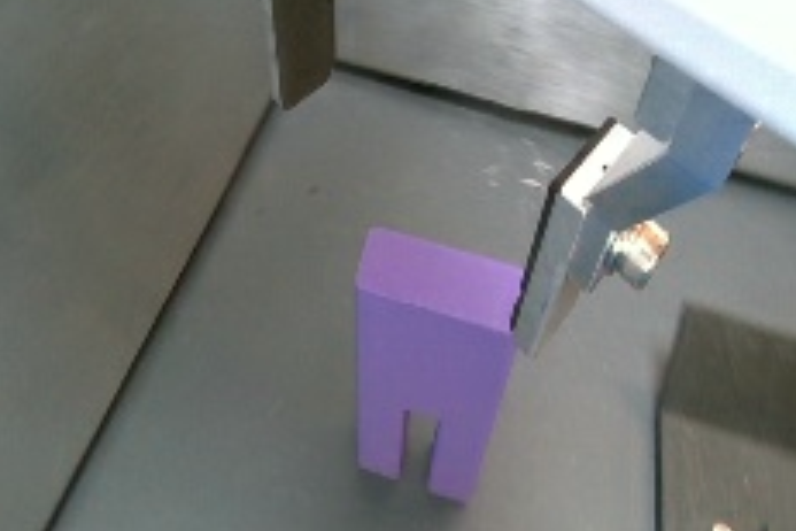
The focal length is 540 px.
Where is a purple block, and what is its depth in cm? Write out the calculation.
Position in the image: (435, 339)
Opposite edges: (360, 350), (504, 386)
Size in the image = √((504 - 360)² + (386 - 350)²) = 148 px
Physical size ≈ 4.9 cm
Distance from the camera = focal length × physical size / size in the image = 540 × 4.9 / 148 = 17.9 cm
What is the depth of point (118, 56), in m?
0.28
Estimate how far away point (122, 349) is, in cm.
25.9
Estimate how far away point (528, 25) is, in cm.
35.0
